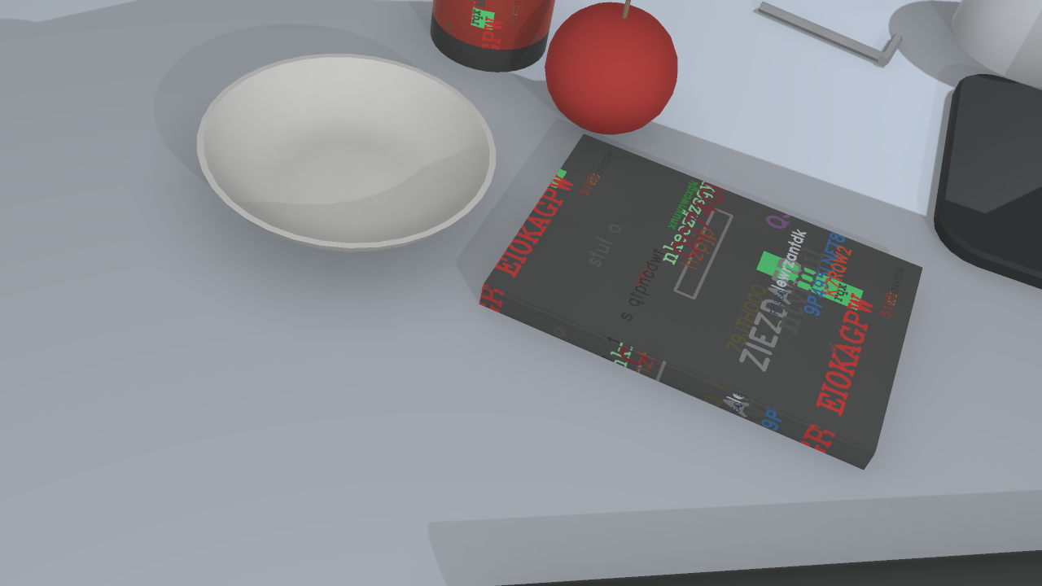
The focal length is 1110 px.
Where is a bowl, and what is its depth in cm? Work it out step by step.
Position in the image: (346, 151)
Edges: (197, 153), (495, 153)
Apparent size = 495 − 197 = 298 px
Real size ≈ 13.5 cm
Depth = focal length × real size ÷ apparent size = 1110 × 13.5 ÷ 298 = 50.3 cm
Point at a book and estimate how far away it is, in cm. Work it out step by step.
Position in the image: (712, 297)
Edges: (530, 213), (895, 370)
Apparent size = √((895 − 530)² + (370 − 213)²) = 397 px
Real size ≈ 17.8 cm
Depth = focal length × real size ÷ apparent size = 1110 × 17.8 ÷ 397 = 49.8 cm
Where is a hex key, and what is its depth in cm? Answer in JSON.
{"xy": [834, 36], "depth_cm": 67.7}
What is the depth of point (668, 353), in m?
0.474
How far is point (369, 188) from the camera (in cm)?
52.8
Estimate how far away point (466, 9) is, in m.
0.585
